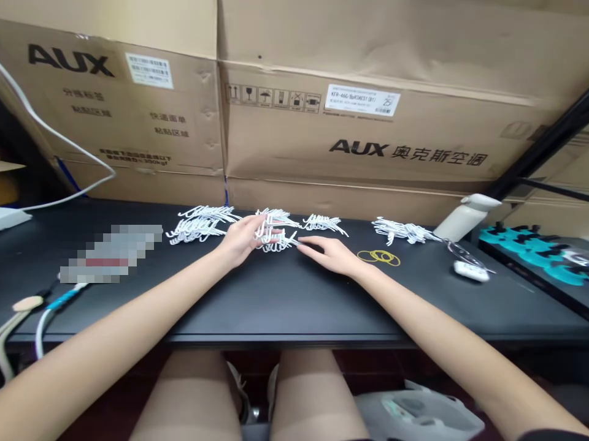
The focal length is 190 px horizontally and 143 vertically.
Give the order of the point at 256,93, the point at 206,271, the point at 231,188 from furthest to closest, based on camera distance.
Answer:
the point at 231,188 > the point at 256,93 > the point at 206,271

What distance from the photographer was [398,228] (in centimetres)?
52.1

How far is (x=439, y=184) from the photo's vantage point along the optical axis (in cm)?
53.1

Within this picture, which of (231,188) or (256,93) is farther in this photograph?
(231,188)

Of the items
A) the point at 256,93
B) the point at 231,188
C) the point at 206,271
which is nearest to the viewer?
the point at 206,271

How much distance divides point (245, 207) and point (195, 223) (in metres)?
0.17

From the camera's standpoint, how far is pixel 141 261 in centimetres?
38.0

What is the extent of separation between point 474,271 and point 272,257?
42.2 cm

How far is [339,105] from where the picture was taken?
0.38m

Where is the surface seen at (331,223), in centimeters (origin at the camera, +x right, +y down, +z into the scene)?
(10.0, 1.1, 51.7)

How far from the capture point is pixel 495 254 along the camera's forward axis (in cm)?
53.8

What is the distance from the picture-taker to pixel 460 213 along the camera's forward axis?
50.1 cm

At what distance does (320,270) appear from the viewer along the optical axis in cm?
35.2

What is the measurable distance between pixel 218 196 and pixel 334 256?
379 mm

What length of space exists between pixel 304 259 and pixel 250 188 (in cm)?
29.3

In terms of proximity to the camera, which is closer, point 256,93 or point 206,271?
point 206,271

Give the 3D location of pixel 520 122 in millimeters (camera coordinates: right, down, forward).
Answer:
(487, -281, 407)

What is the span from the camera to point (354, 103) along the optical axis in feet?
1.25

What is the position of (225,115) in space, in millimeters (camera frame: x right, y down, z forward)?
(-142, -285, 400)

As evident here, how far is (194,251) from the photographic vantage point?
16.63 inches

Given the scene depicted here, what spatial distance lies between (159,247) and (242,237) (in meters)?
0.22

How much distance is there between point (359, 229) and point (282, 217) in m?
0.21
